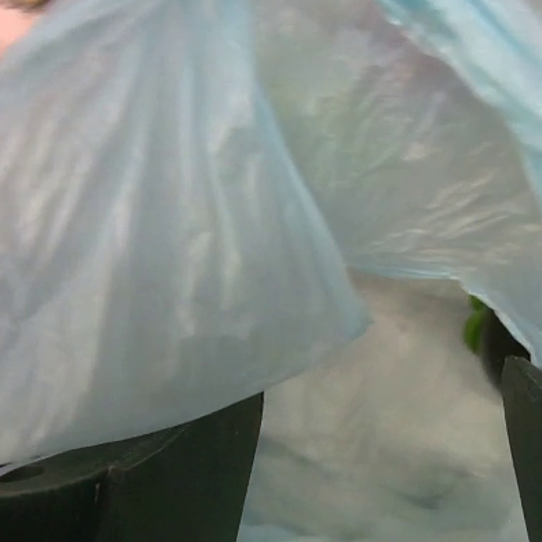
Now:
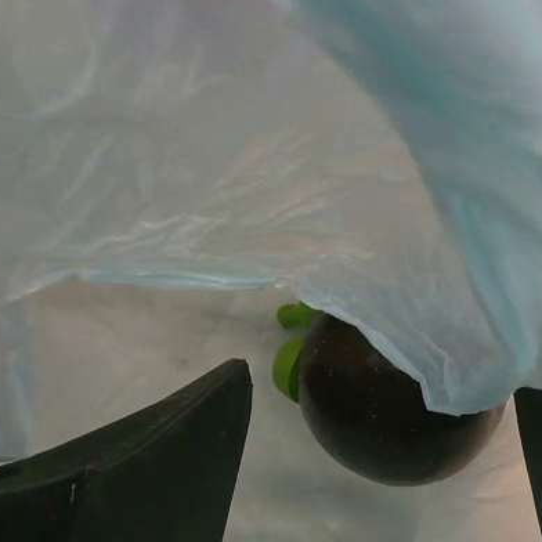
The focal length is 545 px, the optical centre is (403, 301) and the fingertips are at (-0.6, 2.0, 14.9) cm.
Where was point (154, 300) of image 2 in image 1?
[390, 285]
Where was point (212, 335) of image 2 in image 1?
[423, 310]
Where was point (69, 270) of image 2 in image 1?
[346, 264]
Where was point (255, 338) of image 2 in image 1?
[451, 315]
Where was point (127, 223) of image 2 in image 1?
[383, 233]
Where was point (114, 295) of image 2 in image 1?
[366, 281]
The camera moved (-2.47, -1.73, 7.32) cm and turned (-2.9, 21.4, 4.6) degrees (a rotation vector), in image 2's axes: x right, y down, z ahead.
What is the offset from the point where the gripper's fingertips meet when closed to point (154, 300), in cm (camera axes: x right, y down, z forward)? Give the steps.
In image 1: (390, 285)
Lens distortion: small
With the camera's turn undone = (390, 285) rotated by (2.9, -21.4, -4.6) degrees = (172, 264)
Shift in y = 264 - 300 = -36 px
Pixels from centre = 264 - 301 = -37 px
Depth = (focal length · move down - pixels from centre · move ahead) / shift = (545 · (-1.73) - (-37) · 7.32) / (-36) = (-942.85 - (-270.84)) / (-36) = -672.01 / (-36) = 18.7 cm
Right of the camera = (x - centre x) · depth / focal length = (154 - 403) · 18.7 / 545 = -8.5 cm
Down from the camera = (y - centre y) · depth / focal length = (300 - 301) · 18.7 / 545 = 0.0 cm
From the fingertips = (right, down, depth) - fingertips = (-8.5, 0.0, 18.7) - (-0.6, 2.0, 14.9) = (-7.9, -2.0, 3.8) cm
If I closed now, would that point be between the fingertips? no
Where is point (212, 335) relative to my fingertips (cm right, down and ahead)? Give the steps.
In image 1: (423, 310)
Lens distortion: small
With the camera's turn undone = (423, 310) rotated by (2.9, -21.4, -4.6) degrees = (212, 289)
Shift in y = 289 - 335 = -46 px
Pixels from centre = 289 - 301 = -12 px
Depth = (focal length · move down - pixels from centre · move ahead) / shift = (545 · (-1.73) - (-12) · 7.32) / (-46) = (-942.85 - (-87.84)) / (-46) = -855.01 / (-46) = 18.6 cm
Right of the camera = (x - centre x) · depth / focal length = (212 - 403) · 18.6 / 545 = -6.5 cm
Down from the camera = (y - centre y) · depth / focal length = (335 - 301) · 18.6 / 545 = 1.2 cm
From the fingertips = (right, down, depth) - fingertips = (-6.5, 1.2, 18.6) - (-0.6, 2.0, 14.9) = (-5.9, -0.8, 3.7) cm
If I closed now, would that point be between the fingertips? no
